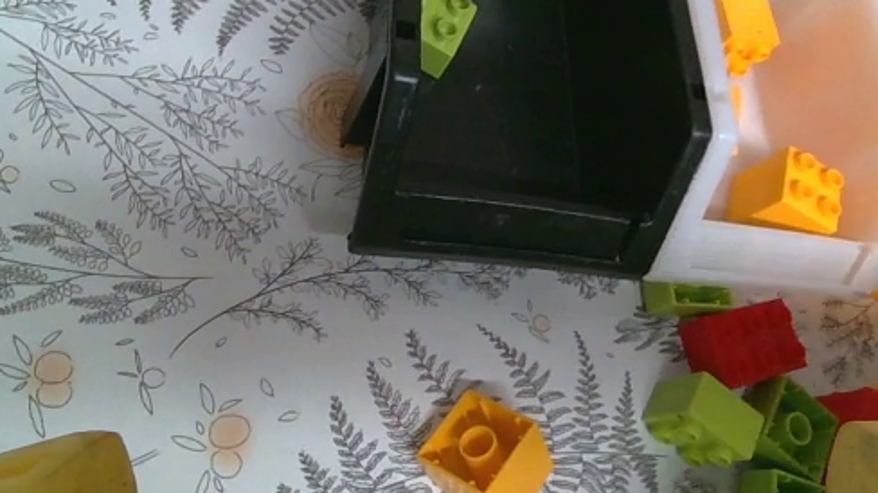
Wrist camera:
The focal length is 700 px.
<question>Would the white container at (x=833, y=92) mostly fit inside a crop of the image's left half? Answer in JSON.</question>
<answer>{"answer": "no"}</answer>
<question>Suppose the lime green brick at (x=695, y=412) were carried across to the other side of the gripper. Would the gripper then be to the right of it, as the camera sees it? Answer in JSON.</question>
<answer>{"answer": "yes"}</answer>
